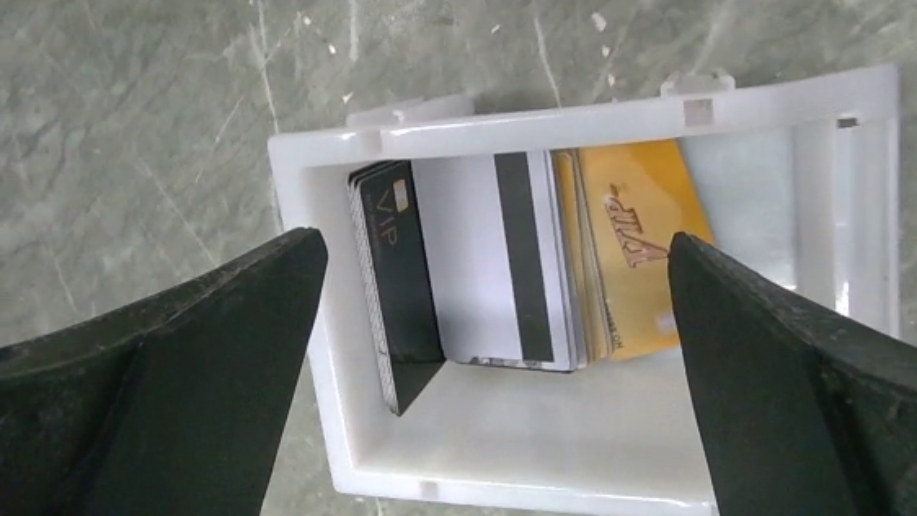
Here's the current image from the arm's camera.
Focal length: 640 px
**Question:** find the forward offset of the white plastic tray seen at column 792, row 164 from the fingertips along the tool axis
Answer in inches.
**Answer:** 2.6 in from the fingertips.

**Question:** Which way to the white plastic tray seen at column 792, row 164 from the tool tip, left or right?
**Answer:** Hmm, right.

